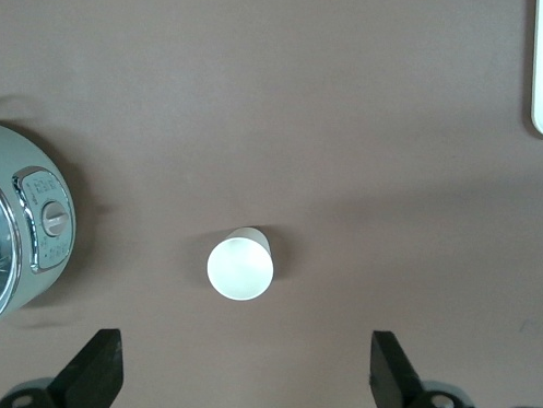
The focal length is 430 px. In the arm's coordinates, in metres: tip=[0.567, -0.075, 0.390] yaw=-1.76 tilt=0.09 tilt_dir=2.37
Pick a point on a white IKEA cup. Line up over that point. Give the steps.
White IKEA cup: pixel (239, 265)
Spot straight below the gripper: (280, 193)
Offset right in the picture ~ -0.044 m
Offset up in the picture ~ -0.067 m
Picture right, in the arm's axes = (cos(yaw), sin(yaw)) = (cos(-1.76), sin(-1.76)) = (-0.188, -0.982)
Picture up, in the arm's axes = (-sin(yaw), cos(yaw)) = (0.982, -0.188)
Move = offset right * picture right + offset up * picture up = -0.044 * (-0.188, -0.982) + (-0.067) * (0.982, -0.188) = (-0.058, 0.056) m
New position = tip + move = (0.567, -0.075) + (-0.058, 0.056) = (0.509, -0.019) m
Length of the move = sqrt((-0.058)**2 + 0.056**2) = 0.081 m
Lined up to begin with (within 0.02 m)? 0.081 >= 0.02, so no
